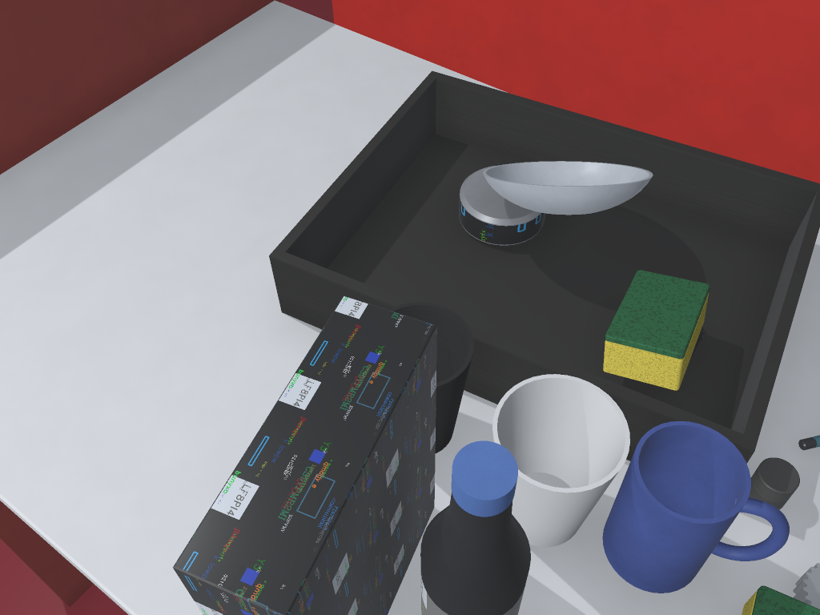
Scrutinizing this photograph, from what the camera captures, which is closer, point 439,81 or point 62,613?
point 439,81

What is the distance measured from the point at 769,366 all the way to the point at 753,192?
22.1 centimetres

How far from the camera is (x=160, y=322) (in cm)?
71.5

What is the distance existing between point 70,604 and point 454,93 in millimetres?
1068

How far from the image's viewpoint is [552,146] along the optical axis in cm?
81.1

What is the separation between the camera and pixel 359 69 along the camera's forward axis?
0.96m

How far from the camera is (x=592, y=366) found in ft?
2.21

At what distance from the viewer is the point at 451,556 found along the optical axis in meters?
0.40

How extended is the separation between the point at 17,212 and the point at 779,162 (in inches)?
33.36

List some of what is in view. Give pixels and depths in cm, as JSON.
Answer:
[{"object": "bowl", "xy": [567, 176], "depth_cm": 77.0}, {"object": "bottle", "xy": [476, 540], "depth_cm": 38.2}]

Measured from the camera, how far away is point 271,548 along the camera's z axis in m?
0.35

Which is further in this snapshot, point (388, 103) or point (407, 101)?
point (388, 103)

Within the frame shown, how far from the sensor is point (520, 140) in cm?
82.5

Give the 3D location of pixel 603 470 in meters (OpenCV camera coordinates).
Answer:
(0.132, 0.111, 0.540)

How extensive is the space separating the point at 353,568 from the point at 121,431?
31.1 centimetres

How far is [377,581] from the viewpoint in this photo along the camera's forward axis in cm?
48.0

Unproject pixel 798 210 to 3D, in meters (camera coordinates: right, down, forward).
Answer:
(0.357, -0.089, 0.725)

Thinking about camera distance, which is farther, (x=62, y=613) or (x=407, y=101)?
(x=62, y=613)
